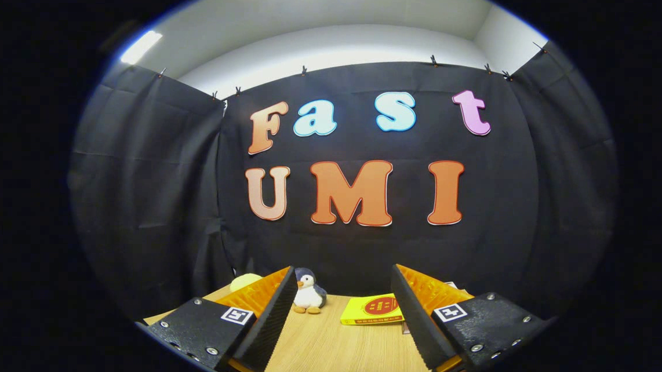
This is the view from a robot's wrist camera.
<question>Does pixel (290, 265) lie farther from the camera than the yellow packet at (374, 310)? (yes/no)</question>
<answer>yes</answer>
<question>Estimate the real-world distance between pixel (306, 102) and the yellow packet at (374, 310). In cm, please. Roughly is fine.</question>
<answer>~117 cm</answer>
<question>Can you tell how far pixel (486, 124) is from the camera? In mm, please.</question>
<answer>~662 mm</answer>
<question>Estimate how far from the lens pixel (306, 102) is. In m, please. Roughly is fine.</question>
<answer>~0.98 m</answer>
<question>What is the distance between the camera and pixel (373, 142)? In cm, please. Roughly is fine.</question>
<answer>~83 cm</answer>
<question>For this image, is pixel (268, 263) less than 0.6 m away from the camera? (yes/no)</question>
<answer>no</answer>
